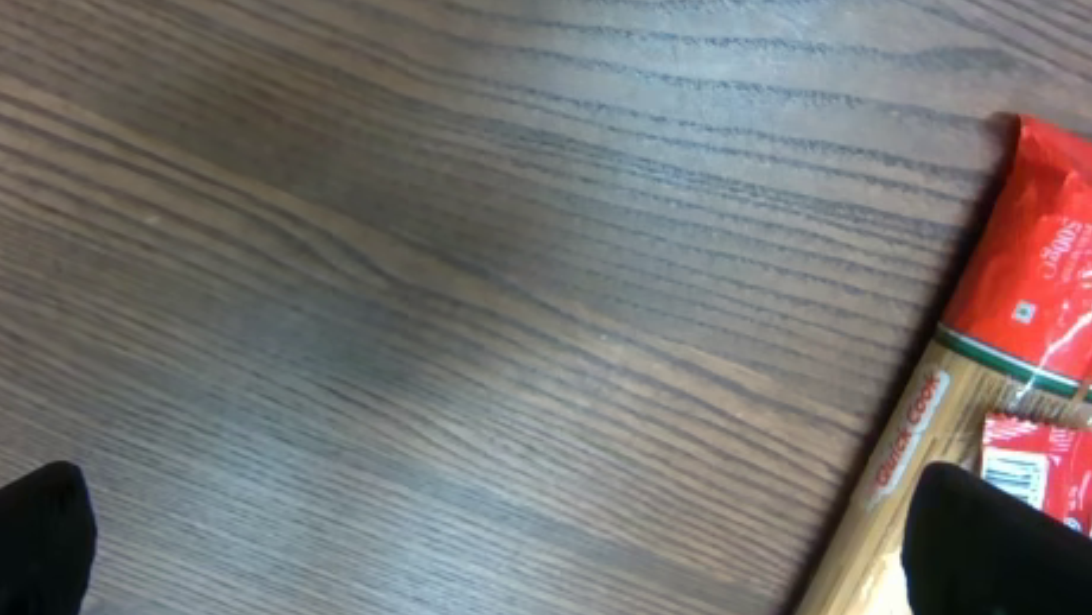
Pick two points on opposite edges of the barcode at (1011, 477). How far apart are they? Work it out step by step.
Actual span ≈ 1.7 cm
Edge pixels: (983, 473), (1046, 482)
Span in the image = sqrt((1046 - 983)^2 + (482 - 473)^2) = 64 px
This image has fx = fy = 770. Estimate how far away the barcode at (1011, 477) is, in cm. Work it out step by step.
Distance = focal length * actual span / span in the image = 770 * 1.7 / 64 = 20.5 cm
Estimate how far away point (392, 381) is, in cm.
25.0
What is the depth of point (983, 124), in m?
0.230
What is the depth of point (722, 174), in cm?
23.4
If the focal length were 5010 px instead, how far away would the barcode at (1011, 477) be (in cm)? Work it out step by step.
Distance = focal length * actual span / span in the image = 5010 * 1.7 / 64 = 133.1 cm
